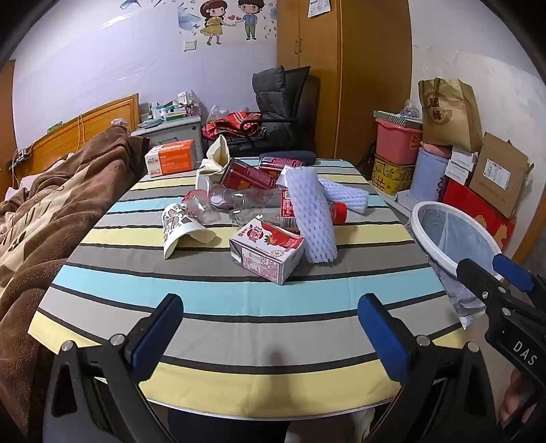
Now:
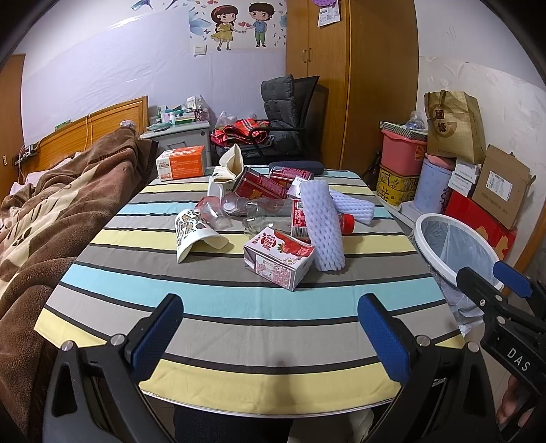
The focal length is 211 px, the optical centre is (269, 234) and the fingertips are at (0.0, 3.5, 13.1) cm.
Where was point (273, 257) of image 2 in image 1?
[260, 250]
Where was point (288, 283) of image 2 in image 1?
[277, 276]
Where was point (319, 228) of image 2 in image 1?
[308, 218]
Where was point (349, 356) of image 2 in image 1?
[343, 354]
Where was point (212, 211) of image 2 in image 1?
[200, 204]
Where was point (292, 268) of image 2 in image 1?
[280, 260]
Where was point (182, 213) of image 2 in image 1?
[168, 207]
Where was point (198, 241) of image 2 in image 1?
[184, 235]
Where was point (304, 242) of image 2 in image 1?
[293, 233]
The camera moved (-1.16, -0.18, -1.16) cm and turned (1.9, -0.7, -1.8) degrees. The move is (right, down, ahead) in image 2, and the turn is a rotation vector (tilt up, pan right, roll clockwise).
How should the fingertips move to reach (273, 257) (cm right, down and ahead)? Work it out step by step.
Same point in image 1: (260, 250)
Lens distortion: small
Without the rotation = (260, 250) rotated by (-1.9, 0.7, 1.8) degrees = (262, 257)
Shift in x = 262 - 273 = -11 px
Pixels from centre = 262 - 269 = -7 px
Depth = (focal length * move right - pixels from centre * move ahead) / shift = (211 * (-1.16) - (-7) * (-1.16)) / (-11) = (-244.76 - 8.12) / (-11) = -252.88 / (-11) = 23.0 cm
Right of the camera = (x - centre x) * depth / focal length = (273 - 269) * 23.0 / 211 = 0.4 cm
Down from the camera = (y - centre y) * depth / focal length = (257 - 234) * 23.0 / 211 = 2.5 cm
Offset = (right, down, depth) - fingertips = (0.4, 2.5, 23.0) - (0.0, 3.5, 13.1) = (0.4, -1.0, 9.9) cm
Between the fingers? no
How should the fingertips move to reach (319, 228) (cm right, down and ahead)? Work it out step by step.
Same point in image 1: (308, 218)
Lens distortion: small
Without the rotation = (308, 218) rotated by (-1.9, 0.7, 1.8) degrees = (311, 226)
Shift in x = 311 - 319 = -8 px, too small to triangulate
Depth by eye ≈ 23.8 cm
Right of the camera = (x - centre x) * depth / focal length = (319 - 269) * 23.8 / 211 = 5.6 cm
Down from the camera = (y - centre y) * depth / focal length = (228 - 234) * 23.8 / 211 = -0.7 cm
Offset = (right, down, depth) - fingertips = (5.6, -0.7, 23.8) - (0.0, 3.5, 13.1) = (5.6, -4.2, 10.7) cm
Between the fingers? no
